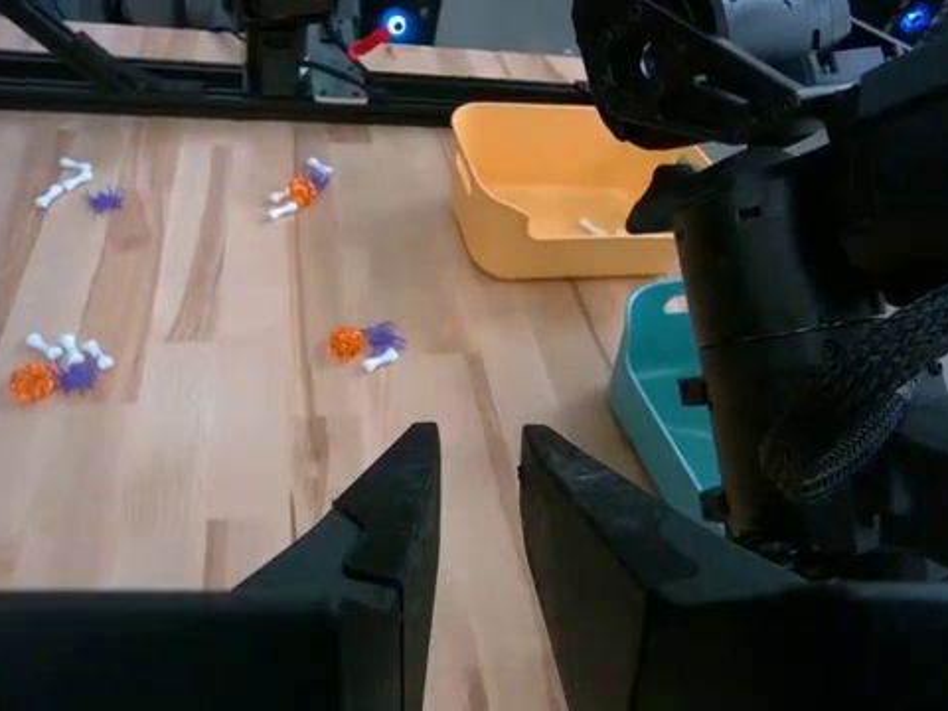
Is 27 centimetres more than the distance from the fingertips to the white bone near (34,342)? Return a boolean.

False

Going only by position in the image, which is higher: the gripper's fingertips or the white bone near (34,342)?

The white bone near (34,342)

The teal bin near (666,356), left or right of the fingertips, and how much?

Right by 15.3 centimetres

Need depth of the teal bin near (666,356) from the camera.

44.3 centimetres

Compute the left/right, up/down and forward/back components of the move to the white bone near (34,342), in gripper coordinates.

Left by 25.6 centimetres; down by 7.6 centimetres; forward by 27.5 centimetres

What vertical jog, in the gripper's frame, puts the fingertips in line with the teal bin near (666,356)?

Down by 10.2 centimetres

